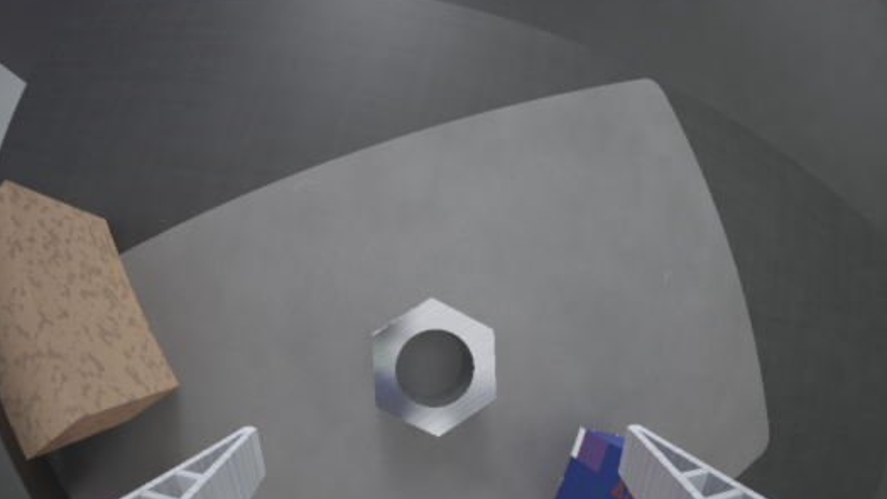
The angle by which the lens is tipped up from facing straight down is 13°.
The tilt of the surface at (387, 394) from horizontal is 0°.
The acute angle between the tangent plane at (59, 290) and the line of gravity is 0°.
